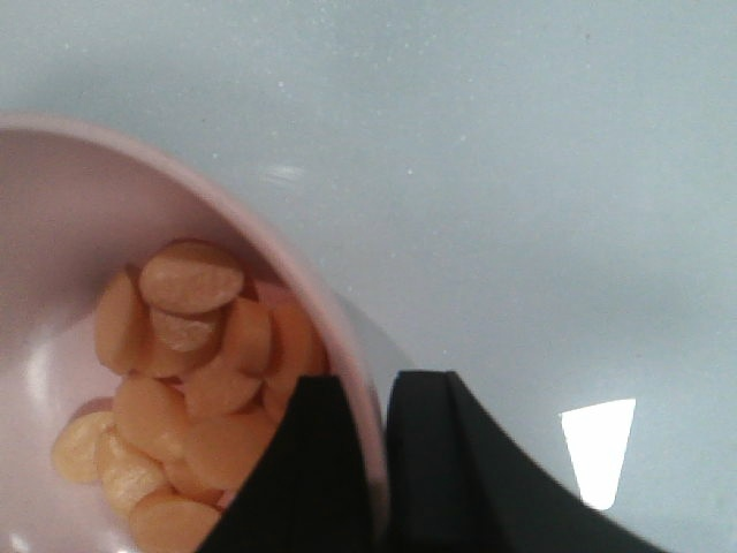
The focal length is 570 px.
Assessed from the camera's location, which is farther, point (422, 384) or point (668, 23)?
point (668, 23)

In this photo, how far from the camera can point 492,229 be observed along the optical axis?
143 millimetres

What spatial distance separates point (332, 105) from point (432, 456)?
9.4 centimetres

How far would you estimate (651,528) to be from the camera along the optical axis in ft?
0.47

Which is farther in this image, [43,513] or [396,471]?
[43,513]

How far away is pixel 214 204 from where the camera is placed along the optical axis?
14.2 centimetres

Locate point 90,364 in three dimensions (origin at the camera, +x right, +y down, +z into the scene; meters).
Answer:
(-0.074, 0.027, 0.153)

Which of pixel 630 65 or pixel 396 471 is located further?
pixel 630 65

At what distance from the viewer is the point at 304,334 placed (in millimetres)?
134

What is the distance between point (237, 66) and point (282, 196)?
0.04m

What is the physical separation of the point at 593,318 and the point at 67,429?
0.14 metres

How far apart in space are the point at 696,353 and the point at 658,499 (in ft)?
0.12

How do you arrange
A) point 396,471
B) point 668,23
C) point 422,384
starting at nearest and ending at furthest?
point 396,471
point 422,384
point 668,23

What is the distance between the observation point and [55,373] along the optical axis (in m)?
0.15

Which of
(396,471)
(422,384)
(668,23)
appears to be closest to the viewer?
(396,471)

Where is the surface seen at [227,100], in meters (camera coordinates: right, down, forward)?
(-0.037, -0.043, 0.150)

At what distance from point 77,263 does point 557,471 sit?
132 millimetres

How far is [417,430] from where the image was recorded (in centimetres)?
9.4

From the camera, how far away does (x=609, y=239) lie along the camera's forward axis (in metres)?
0.14

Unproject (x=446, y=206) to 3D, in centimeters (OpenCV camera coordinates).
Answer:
(2.1, -1.4, 14.5)

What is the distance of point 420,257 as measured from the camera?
14.7cm

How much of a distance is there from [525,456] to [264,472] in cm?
3.8

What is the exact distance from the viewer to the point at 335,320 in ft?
0.46
